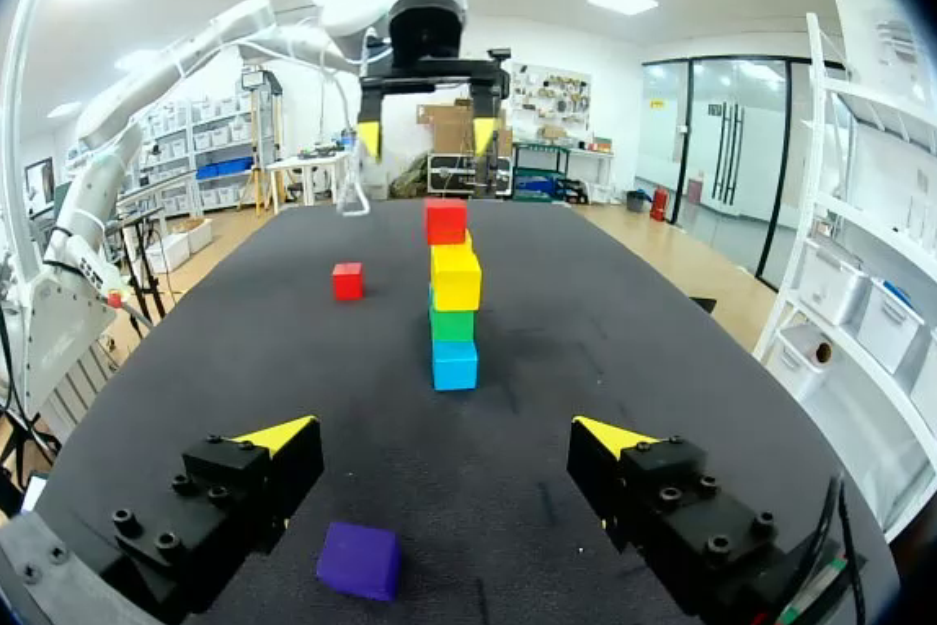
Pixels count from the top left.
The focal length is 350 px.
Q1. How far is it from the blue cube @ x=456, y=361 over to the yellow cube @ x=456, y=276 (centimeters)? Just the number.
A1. 6.0

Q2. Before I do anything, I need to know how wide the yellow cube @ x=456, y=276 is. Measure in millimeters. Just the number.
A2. 31

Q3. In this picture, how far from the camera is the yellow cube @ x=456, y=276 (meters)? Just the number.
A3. 0.221

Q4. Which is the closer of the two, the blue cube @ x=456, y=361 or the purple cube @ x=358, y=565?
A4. purple cube

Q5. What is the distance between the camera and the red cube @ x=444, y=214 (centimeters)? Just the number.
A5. 24.9

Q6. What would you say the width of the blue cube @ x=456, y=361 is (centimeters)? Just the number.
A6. 3.1

